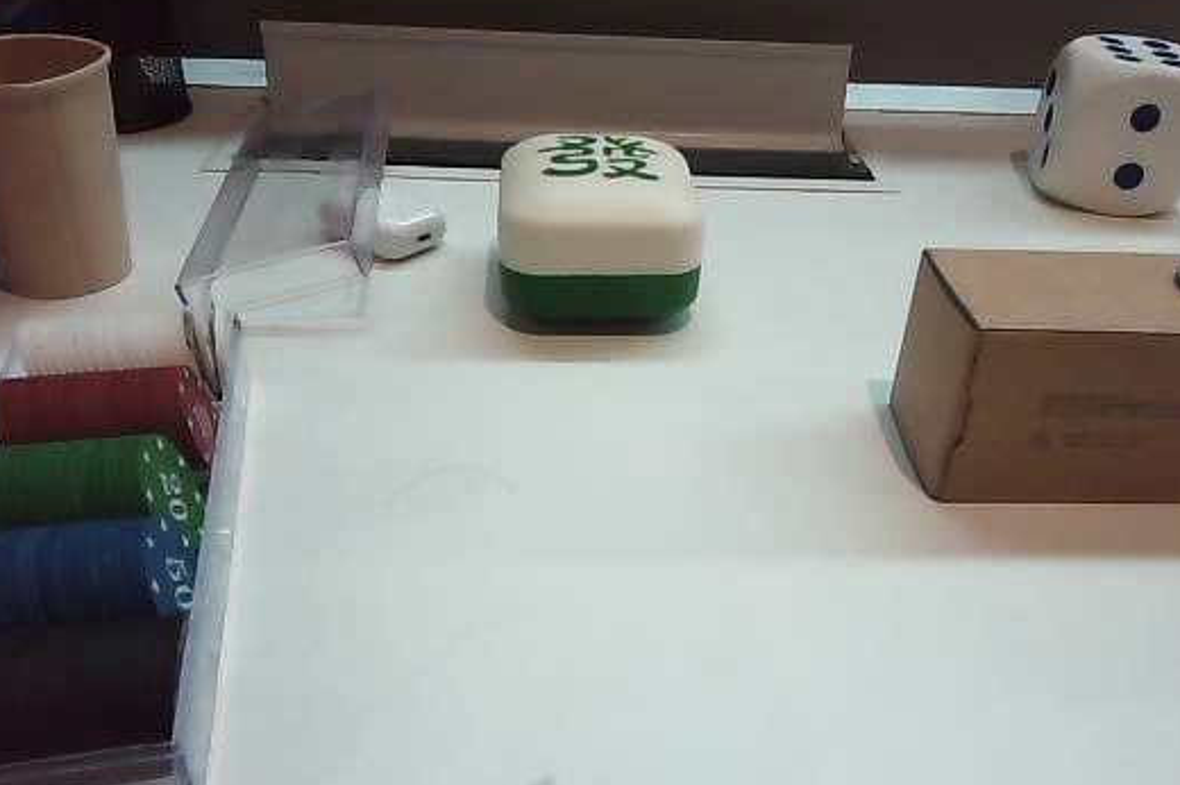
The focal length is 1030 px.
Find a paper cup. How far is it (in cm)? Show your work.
Pixel: (23, 155)
Opposite edges: (3, 37), (30, 297)
Size in pixels = √((30 - 3)² + (297 - 37)²) = 261 px
Physical size ≈ 10.8 cm
Depth = focal length · physical size / size in pixels = 1030 · 10.8 / 261 = 42.6 cm
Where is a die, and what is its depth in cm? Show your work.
Pixel: (1126, 119)
Opposite edges: (1112, 214), (1142, 37)
Size in pixels = √((1142 - 1112)² + (214 - 37)²) = 180 px
Physical size ≈ 10.1 cm
Depth = focal length · physical size / size in pixels = 1030 · 10.1 / 180 = 57.8 cm
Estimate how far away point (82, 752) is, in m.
0.226
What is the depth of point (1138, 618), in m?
0.317
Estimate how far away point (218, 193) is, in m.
0.526
